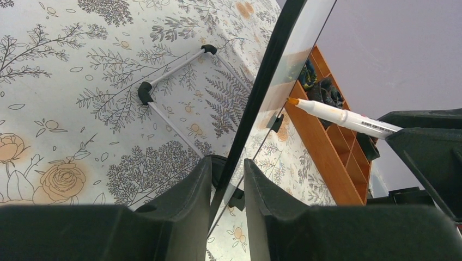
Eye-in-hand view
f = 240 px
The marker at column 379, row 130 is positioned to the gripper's right.
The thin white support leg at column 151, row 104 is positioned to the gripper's left.
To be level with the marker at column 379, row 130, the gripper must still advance 0.6 centimetres.
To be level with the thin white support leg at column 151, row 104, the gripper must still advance 9.7 centimetres.
